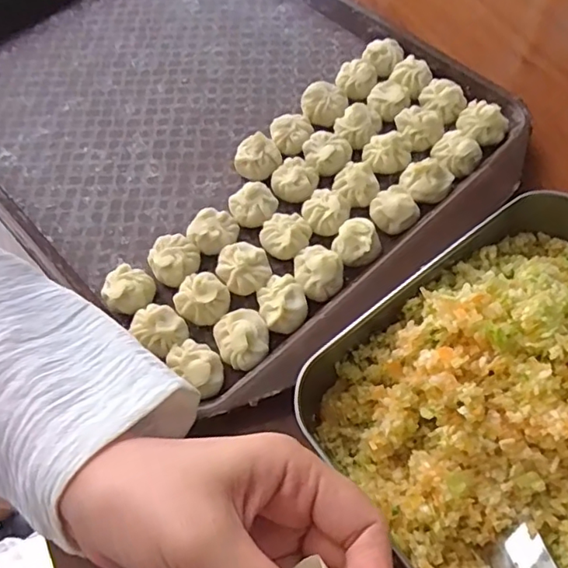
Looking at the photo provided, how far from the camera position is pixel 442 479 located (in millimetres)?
234

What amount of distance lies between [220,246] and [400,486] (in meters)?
0.17

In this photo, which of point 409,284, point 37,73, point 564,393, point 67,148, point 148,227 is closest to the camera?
point 564,393

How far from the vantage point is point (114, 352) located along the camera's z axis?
0.26 meters

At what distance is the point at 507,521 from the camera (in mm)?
232

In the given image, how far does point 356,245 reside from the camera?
0.32 meters

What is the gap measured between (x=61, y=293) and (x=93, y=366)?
0.06 m

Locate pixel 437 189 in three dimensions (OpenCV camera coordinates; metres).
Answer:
(0.093, -0.057, 0.332)

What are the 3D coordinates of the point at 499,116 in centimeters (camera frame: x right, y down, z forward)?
(14.0, -10.9, 35.5)

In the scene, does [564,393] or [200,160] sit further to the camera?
[200,160]

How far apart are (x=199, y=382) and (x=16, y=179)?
0.696 feet

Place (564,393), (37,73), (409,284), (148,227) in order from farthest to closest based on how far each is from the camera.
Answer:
(37,73)
(148,227)
(409,284)
(564,393)

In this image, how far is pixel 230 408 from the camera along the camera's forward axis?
0.27 meters

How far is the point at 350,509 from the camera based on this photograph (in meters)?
0.21

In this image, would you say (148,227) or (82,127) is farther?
(82,127)

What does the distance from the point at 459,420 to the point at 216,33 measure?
358mm

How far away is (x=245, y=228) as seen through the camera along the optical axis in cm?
33.9

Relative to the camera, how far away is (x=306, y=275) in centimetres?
31.1

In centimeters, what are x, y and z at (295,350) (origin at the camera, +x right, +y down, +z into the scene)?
(0.6, 3.4, 27.7)

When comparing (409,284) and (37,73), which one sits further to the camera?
(37,73)

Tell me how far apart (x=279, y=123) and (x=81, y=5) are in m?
0.24

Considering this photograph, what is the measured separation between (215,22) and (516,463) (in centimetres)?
39.4

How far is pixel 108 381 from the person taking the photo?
0.802ft
